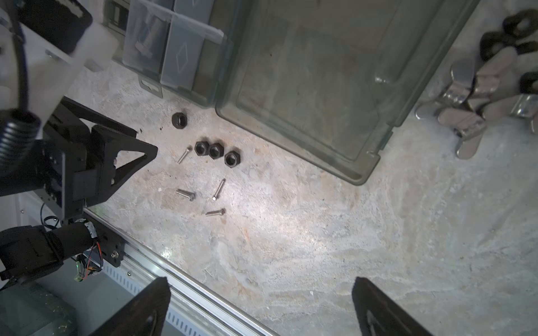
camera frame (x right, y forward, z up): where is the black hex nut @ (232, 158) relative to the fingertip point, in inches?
(-1.6, 7.5, 3.2)

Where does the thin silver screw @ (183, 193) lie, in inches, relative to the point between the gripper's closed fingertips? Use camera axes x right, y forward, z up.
(-5.1, 9.2, 1.1)

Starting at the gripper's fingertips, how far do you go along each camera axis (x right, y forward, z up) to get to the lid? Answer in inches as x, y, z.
(3.6, 4.9, 6.9)

